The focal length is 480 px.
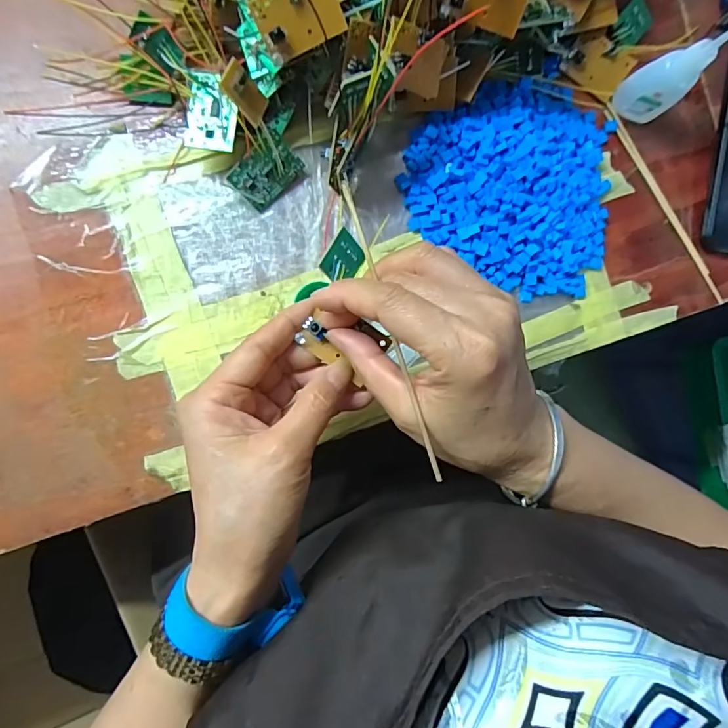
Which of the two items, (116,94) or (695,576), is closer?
(695,576)

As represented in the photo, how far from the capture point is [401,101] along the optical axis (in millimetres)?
326

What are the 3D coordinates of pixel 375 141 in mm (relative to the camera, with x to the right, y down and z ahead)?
(8, -154, 334)

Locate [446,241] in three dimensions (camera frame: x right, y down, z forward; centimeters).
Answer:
(5.6, -8.3, 32.7)

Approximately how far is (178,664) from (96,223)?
0.257 metres

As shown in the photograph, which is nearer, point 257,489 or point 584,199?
point 257,489

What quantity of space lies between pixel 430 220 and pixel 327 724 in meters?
0.281

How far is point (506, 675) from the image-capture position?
175 mm

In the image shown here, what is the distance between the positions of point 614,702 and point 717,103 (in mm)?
418

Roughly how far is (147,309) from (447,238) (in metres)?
0.202

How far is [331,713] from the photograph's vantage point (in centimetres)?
18.0

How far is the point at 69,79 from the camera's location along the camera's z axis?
31.2cm

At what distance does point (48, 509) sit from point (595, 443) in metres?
0.324

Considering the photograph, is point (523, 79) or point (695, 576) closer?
point (695, 576)

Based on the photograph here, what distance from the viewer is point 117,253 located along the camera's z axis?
308 mm

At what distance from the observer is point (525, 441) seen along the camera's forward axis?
22.2 cm

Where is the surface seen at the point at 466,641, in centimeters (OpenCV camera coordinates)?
(3.9, 10.5, 18.2)

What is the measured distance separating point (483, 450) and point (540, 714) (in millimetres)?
96

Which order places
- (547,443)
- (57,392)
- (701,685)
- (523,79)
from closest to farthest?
(701,685), (547,443), (57,392), (523,79)

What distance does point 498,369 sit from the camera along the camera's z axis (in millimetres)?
194

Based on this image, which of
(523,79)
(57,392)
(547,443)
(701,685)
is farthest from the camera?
(523,79)

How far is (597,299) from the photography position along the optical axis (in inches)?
13.81

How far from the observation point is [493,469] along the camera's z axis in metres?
0.224
